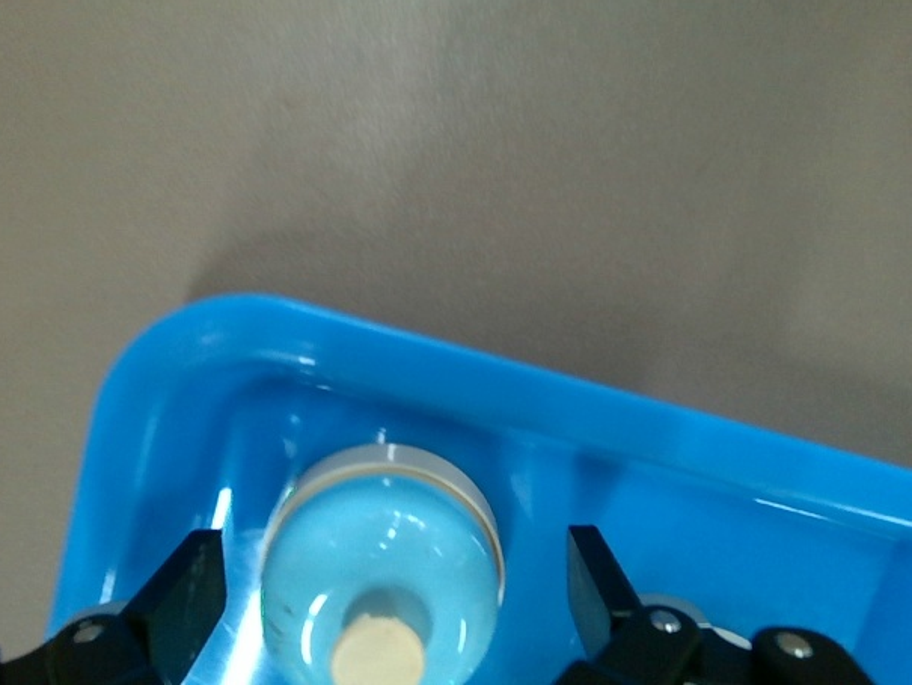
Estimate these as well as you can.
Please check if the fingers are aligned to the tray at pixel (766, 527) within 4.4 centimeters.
no

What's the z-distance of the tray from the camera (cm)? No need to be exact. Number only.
17

